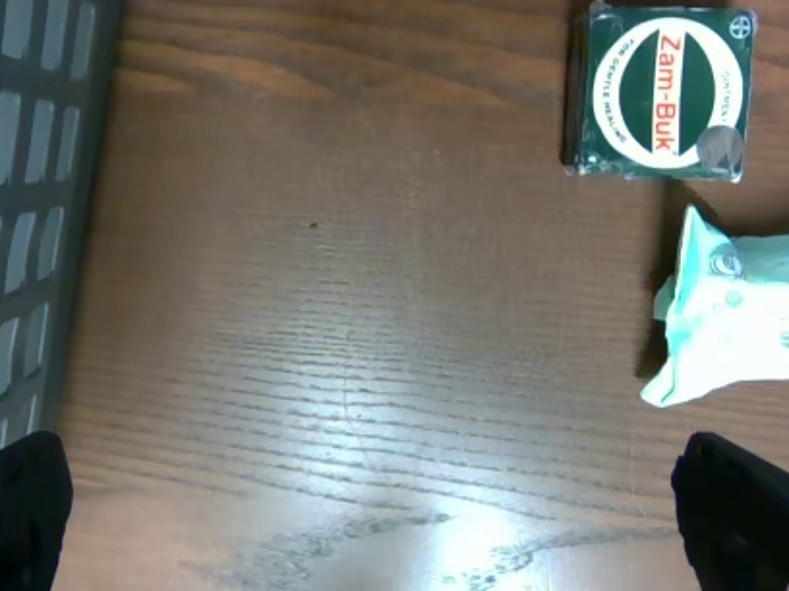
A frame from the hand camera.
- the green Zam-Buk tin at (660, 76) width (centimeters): 6.3
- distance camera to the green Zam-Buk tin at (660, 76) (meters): 0.231
